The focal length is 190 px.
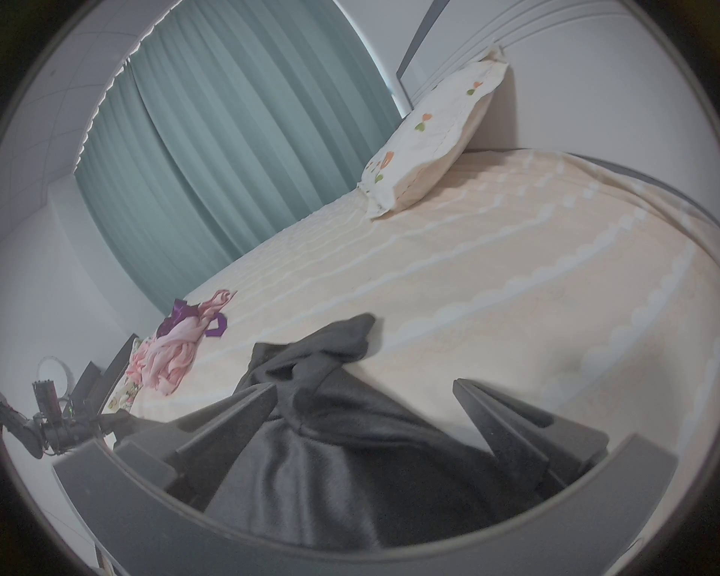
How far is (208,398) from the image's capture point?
0.587ft

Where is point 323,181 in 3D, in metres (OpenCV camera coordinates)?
(-0.240, -0.721, 1.201)

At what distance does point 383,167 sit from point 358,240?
200 mm

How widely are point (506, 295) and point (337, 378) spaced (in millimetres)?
128

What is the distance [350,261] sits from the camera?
0.27 meters

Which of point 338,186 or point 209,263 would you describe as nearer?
point 338,186

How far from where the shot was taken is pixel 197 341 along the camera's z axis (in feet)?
1.11

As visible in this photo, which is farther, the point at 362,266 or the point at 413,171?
the point at 413,171

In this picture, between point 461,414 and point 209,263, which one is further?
point 209,263

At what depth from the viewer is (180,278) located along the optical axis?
149.6 cm

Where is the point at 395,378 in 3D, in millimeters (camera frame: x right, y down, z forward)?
(22, 56, 113)

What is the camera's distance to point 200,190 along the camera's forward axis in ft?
3.69

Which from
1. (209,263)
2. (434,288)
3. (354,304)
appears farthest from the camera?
(209,263)

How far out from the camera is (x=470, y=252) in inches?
6.73

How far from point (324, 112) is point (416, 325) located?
1410mm

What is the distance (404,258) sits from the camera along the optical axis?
21.4 cm

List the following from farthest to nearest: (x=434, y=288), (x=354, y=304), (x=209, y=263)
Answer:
(x=209, y=263) > (x=354, y=304) > (x=434, y=288)

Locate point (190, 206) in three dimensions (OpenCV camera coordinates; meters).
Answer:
(-1.325, -0.643, 1.157)

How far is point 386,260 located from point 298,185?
1257 mm

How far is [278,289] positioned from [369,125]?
1.27 meters

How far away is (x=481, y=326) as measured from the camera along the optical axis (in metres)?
0.11

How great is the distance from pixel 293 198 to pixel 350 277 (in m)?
1.26

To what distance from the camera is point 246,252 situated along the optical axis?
4.719ft
